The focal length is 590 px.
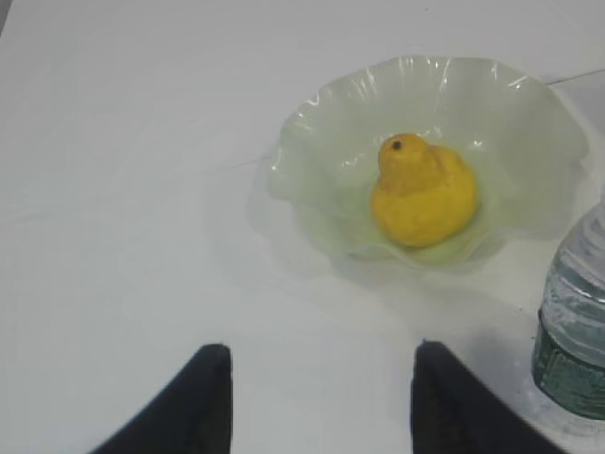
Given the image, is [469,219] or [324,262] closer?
[469,219]

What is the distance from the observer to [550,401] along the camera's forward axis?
1.044ft

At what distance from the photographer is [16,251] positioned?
0.505m

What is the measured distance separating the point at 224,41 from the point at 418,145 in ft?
1.211

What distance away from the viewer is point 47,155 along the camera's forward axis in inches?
23.21

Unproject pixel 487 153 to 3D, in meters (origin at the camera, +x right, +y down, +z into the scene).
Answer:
(0.148, -0.059, 0.476)

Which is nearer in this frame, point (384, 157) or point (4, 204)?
point (384, 157)

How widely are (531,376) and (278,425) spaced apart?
0.498 feet

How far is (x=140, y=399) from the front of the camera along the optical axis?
1.291ft

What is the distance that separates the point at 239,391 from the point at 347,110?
240mm

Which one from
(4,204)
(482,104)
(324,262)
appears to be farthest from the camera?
(4,204)

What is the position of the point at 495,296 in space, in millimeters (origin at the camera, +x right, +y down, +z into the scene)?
(129, 46, 397)

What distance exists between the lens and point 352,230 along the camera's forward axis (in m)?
0.451

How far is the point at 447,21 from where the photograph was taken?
0.618 metres

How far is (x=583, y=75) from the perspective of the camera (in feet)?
1.725

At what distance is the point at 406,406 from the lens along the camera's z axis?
358 millimetres

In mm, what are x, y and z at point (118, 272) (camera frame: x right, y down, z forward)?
(-144, 36, 470)

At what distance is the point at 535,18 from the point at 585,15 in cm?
4.5

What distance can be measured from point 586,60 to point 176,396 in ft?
1.812

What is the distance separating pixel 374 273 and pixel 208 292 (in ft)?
0.406

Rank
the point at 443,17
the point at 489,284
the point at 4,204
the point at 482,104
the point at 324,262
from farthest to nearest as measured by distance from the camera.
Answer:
the point at 443,17, the point at 4,204, the point at 482,104, the point at 324,262, the point at 489,284

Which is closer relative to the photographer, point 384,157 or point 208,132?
point 384,157

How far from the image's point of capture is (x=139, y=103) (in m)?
0.621
